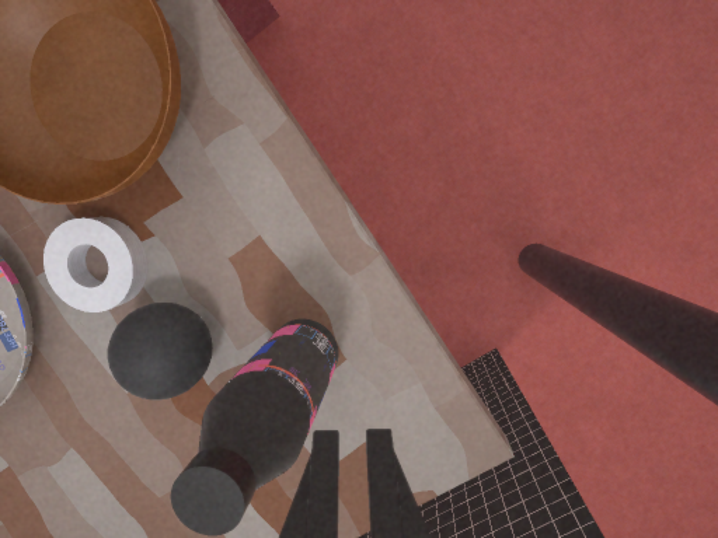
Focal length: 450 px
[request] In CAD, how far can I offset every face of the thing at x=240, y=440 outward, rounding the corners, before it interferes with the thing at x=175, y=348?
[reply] 34 millimetres
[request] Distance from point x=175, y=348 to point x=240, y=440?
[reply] 117 millimetres
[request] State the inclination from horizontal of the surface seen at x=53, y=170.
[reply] 43°
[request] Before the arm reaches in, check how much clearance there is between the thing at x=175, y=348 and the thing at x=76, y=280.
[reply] 17 millimetres
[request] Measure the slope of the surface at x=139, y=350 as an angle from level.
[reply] 20°
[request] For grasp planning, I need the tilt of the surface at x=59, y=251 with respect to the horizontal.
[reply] 0°
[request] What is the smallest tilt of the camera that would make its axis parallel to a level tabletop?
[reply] 78°
